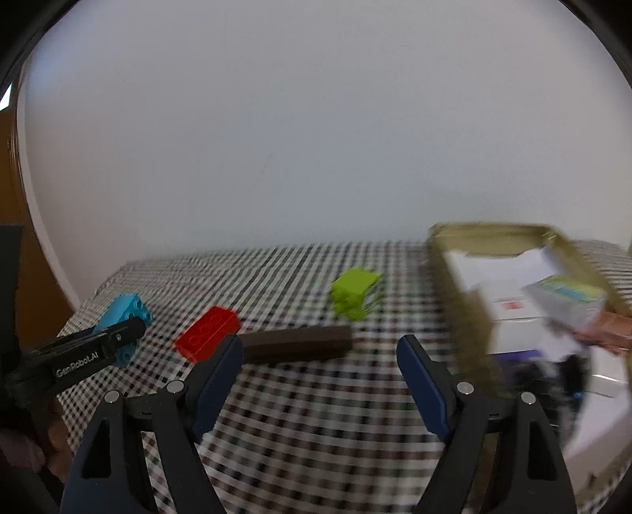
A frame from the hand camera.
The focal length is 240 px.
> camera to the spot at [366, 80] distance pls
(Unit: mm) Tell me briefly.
The distance between the lens and the spot at [366, 80] is 215 mm.
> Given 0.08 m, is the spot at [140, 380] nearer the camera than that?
no
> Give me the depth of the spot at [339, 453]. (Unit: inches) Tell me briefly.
Looking through the camera, the spot at [339, 453] is about 4.4 in away.
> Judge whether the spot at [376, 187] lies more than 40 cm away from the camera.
no
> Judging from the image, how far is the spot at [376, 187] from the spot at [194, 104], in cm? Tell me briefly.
Measured point to point, the spot at [376, 187] and the spot at [194, 104] are 28.3 cm apart.
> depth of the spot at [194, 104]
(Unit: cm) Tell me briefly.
Along the camera's viewing axis, the spot at [194, 104] is 25.7 cm out.
